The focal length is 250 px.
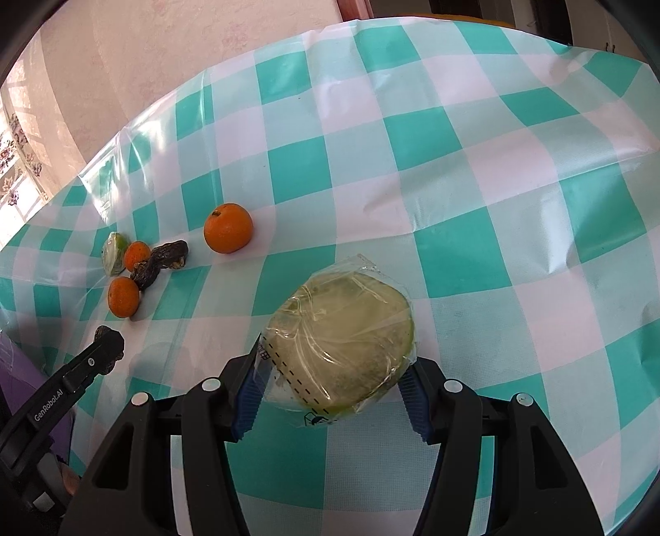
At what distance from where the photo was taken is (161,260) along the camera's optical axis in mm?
206

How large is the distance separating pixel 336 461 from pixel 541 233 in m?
0.175

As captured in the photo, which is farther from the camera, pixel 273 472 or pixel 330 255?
pixel 330 255

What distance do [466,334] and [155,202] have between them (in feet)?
1.147

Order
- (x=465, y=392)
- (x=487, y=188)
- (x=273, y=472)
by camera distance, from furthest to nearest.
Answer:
(x=487, y=188), (x=273, y=472), (x=465, y=392)

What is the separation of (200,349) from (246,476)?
93 millimetres

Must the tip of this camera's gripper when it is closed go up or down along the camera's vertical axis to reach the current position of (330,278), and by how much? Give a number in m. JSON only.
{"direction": "up", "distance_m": 0.034}

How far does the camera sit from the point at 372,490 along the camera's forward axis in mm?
82

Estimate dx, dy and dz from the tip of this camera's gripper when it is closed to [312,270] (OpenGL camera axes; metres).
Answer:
(-0.015, 0.039, -0.046)

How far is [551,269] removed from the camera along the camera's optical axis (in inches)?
4.70

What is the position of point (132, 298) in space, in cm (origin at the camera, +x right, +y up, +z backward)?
(-19.4, -2.4, -19.0)

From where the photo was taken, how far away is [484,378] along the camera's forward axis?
10.2 centimetres

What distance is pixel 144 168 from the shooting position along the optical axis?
0.822 feet

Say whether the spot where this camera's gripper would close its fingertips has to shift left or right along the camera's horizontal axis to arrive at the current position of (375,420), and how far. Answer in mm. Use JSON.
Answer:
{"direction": "right", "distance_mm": 19}

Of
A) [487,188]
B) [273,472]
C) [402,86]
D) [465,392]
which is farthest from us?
[402,86]

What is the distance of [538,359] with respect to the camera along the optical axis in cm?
9.6

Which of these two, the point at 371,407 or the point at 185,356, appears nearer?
the point at 371,407

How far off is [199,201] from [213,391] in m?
0.233

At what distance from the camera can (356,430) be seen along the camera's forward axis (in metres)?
0.104

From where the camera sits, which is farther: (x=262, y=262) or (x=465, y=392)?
(x=262, y=262)

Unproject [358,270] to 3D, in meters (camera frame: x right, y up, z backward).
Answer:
(0.011, 0.001, -0.106)

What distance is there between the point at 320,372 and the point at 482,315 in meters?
0.098

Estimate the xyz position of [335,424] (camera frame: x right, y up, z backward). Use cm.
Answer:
(0.2, -7.3, -10.8)

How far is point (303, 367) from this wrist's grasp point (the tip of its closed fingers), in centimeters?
4.4

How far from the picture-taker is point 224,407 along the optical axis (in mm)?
69

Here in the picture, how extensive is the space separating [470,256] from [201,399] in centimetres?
16.2

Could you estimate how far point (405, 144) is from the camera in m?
0.185
